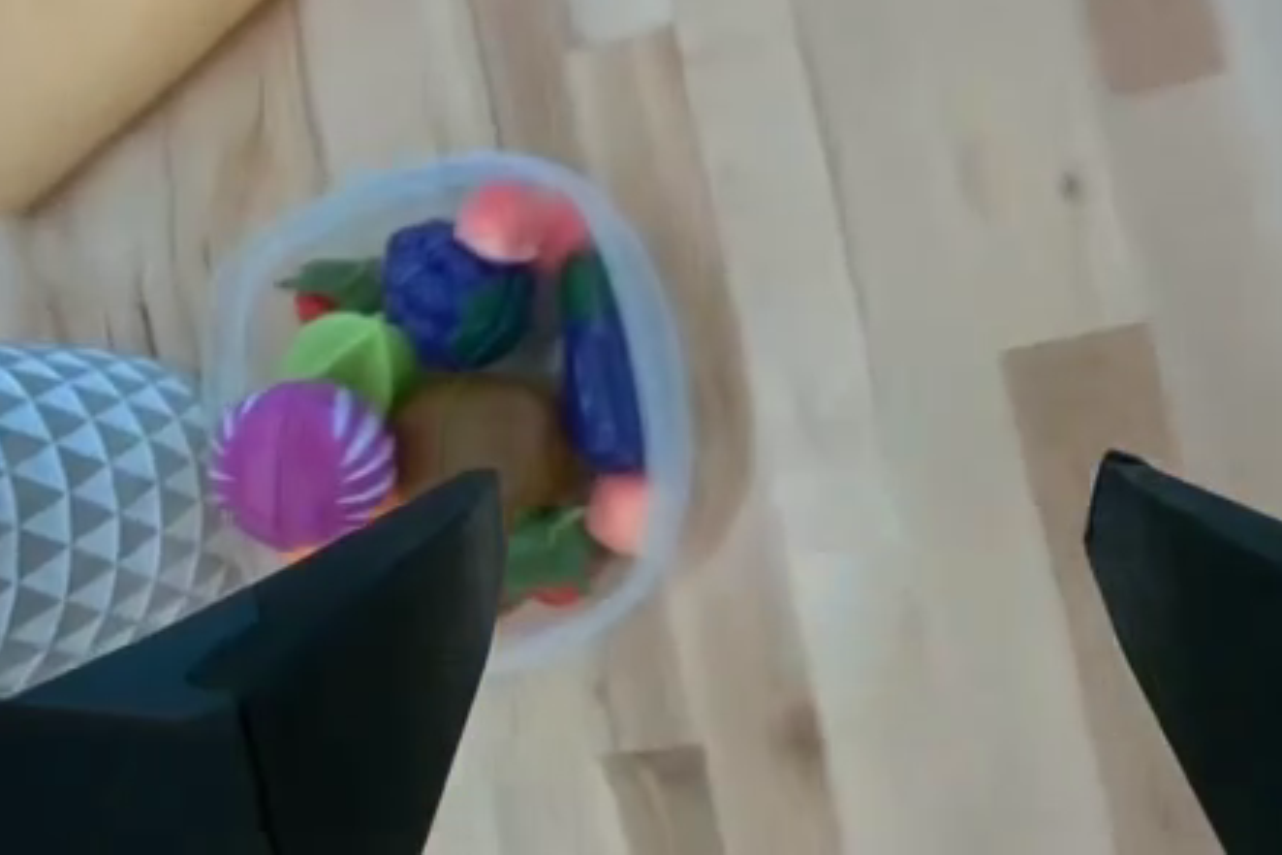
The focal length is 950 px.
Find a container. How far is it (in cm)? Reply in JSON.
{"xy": [341, 228], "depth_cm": 37.7}
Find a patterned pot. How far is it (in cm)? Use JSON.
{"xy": [85, 539], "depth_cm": 30.6}
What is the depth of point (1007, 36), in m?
0.321
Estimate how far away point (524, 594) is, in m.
0.310
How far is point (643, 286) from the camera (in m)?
0.308
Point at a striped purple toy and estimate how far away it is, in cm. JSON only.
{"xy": [303, 449], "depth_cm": 28.4}
